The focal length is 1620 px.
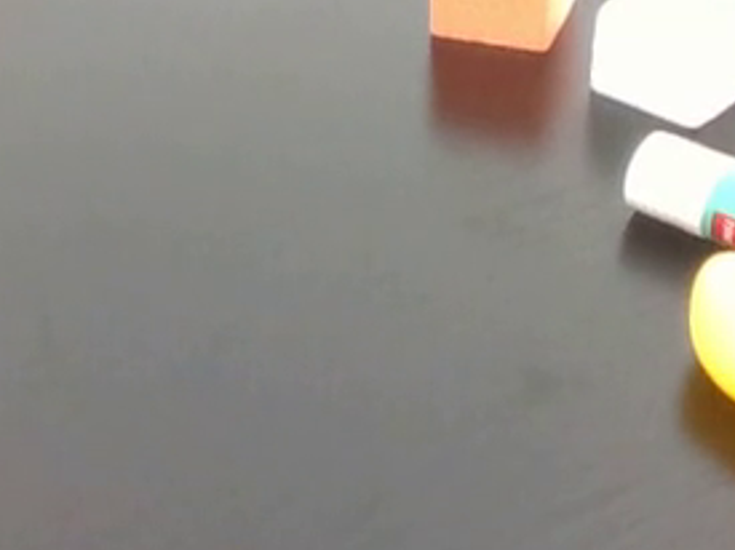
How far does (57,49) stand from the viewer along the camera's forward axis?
465mm

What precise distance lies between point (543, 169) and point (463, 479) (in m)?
0.116

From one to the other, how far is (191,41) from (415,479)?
0.192 m

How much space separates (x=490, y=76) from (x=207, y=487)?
0.176m

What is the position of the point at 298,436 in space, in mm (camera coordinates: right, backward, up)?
(-14, -333, -33)

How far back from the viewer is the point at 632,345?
1.174ft

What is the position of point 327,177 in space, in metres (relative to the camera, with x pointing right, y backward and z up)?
(-0.010, -0.411, 0.025)

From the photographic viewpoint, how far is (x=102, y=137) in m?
0.426

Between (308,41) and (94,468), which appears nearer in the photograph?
(94,468)

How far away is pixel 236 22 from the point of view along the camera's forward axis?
0.479m

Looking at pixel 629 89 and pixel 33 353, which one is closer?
pixel 33 353

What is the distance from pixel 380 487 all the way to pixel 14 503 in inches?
2.81

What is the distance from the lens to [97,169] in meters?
0.413

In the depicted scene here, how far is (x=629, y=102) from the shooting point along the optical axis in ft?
1.440

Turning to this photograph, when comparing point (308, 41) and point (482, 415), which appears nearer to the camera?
point (482, 415)

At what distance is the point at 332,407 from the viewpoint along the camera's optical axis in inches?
13.40

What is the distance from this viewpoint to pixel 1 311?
36.6cm

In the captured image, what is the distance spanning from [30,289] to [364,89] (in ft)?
0.395

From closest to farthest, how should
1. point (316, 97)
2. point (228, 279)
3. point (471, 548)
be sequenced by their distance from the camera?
point (471, 548) → point (228, 279) → point (316, 97)

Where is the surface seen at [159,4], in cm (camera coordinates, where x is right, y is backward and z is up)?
(-6.3, -48.8, 8.2)

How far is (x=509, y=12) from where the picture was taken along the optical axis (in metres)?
0.454

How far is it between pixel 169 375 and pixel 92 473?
0.107 feet

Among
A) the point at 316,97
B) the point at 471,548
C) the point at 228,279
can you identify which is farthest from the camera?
the point at 316,97
